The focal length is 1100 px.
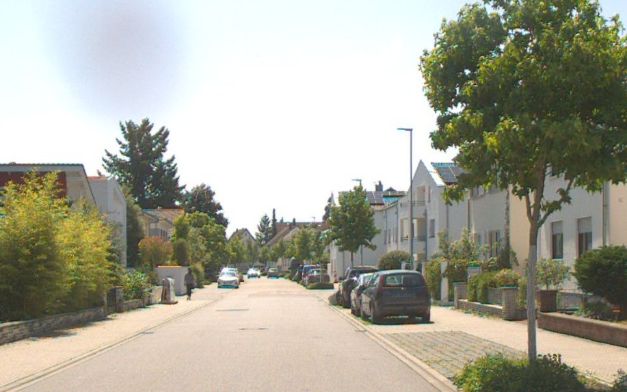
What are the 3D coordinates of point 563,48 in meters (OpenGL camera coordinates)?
(2.96, 1.66, -13.20)

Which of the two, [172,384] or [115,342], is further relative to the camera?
[115,342]

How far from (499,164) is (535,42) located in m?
1.97

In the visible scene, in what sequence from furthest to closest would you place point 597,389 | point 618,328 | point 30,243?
point 30,243 → point 618,328 → point 597,389

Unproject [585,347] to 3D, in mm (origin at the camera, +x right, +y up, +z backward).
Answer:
(4787, -2544, -19250)

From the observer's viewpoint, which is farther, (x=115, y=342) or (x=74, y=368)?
(x=115, y=342)

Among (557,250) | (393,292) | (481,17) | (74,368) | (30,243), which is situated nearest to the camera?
(481,17)

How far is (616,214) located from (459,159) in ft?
60.2

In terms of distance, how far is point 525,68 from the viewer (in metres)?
13.1

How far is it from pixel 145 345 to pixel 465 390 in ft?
36.3

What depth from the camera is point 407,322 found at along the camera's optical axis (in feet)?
98.2

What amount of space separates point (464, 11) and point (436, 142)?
1854 millimetres

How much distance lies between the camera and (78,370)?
1752cm

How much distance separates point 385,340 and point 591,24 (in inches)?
460

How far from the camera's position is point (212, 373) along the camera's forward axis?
16199 mm

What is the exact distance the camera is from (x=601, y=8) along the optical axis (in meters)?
13.4

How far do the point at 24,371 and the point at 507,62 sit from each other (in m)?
9.06

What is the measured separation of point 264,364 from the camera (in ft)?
57.4

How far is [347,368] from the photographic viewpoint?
16956 millimetres

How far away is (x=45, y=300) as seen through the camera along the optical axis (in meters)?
28.1

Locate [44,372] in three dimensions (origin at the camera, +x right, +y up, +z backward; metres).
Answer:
(-4.21, -2.63, -17.17)

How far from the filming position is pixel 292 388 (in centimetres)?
1409

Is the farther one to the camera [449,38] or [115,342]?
[115,342]
